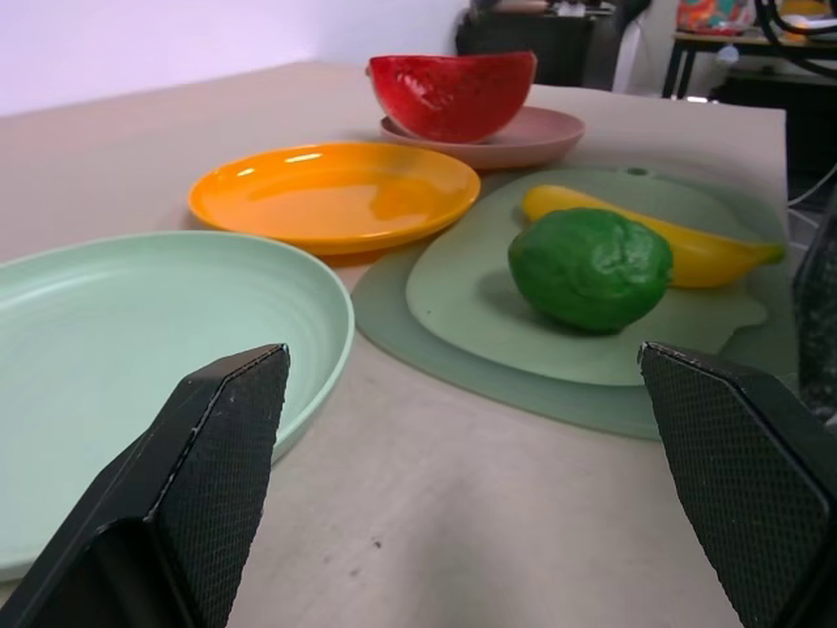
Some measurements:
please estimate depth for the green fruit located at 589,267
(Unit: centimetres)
About 20.8 centimetres.

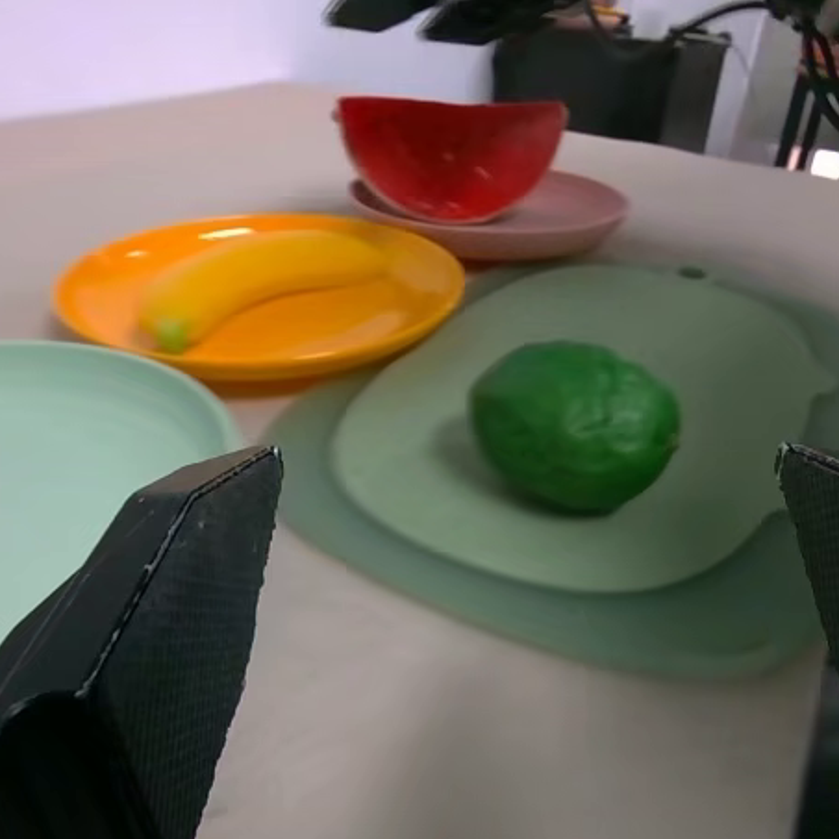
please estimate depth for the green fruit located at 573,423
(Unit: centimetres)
About 21.8 centimetres.

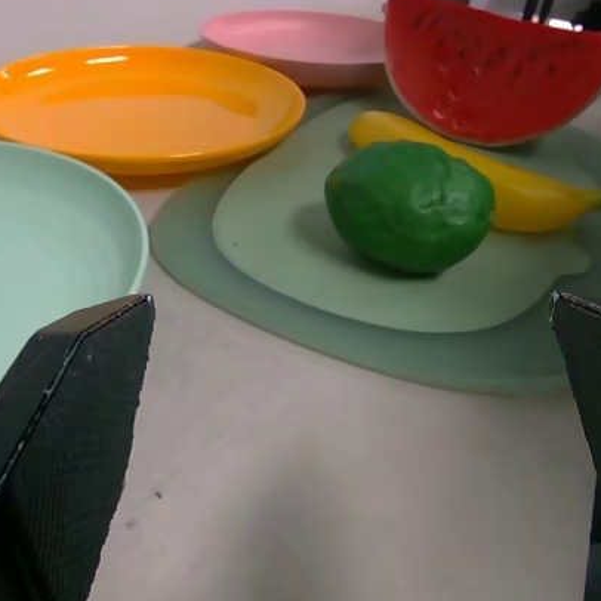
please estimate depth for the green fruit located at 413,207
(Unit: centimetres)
About 22.0 centimetres.

